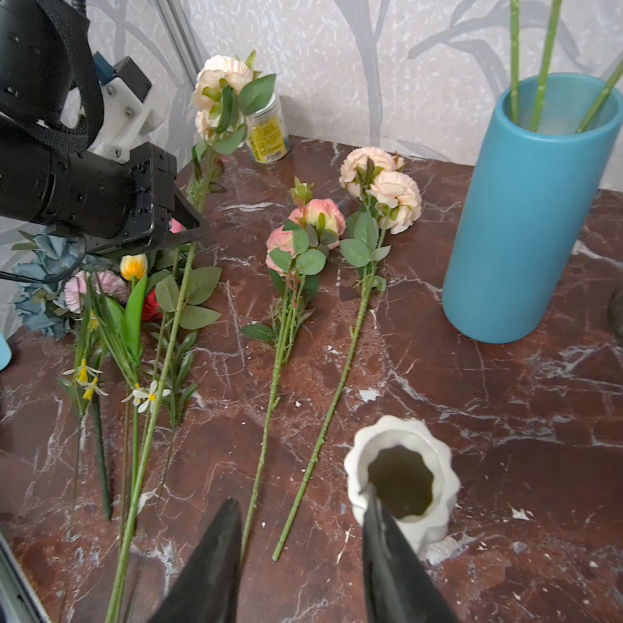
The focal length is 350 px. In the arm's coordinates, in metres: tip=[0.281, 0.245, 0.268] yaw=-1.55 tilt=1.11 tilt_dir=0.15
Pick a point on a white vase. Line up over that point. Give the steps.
White vase: pixel (433, 531)
Going straight down, the gripper lands at: (377, 566)
Gap right in the image: about 0.039 m
Gap up in the image: about 0.005 m
Image right, in the arm's axes = (cos(yaw), sin(yaw)) = (cos(-1.55), sin(-1.55)) = (0.021, -1.000)
Image up, in the arm's axes = (-sin(yaw), cos(yaw)) = (1.000, 0.021)
Move = gap right * image right + gap up * image up = 0.039 * (0.021, -1.000) + 0.005 * (1.000, 0.021) = (0.006, -0.039) m
New position = tip + move = (0.281, 0.245) + (0.006, -0.039) = (0.287, 0.206) m
Length of the move = sqrt(0.006^2 + (-0.039)^2) = 0.039 m
Lined up to begin with (within 0.02 m)? 0.039 >= 0.02, so no
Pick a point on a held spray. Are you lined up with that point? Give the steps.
Held spray: pixel (223, 91)
Going straight down, the gripper lands at: (377, 566)
Gap right in the image: about -0.101 m
Gap up in the image: about 0.394 m
Image right, in the arm's axes = (cos(yaw), sin(yaw)) = (cos(-1.55), sin(-1.55)) = (0.021, -1.000)
Image up, in the arm's axes = (-sin(yaw), cos(yaw)) = (1.000, 0.021)
Move = gap right * image right + gap up * image up = -0.101 * (0.021, -1.000) + 0.394 * (1.000, 0.021) = (0.392, 0.109) m
New position = tip + move = (0.281, 0.245) + (0.392, 0.109) = (0.673, 0.354) m
Length of the move = sqrt(0.392^2 + 0.109^2) = 0.407 m
Lined up (within 0.02 m)? 0.407 >= 0.02, so no
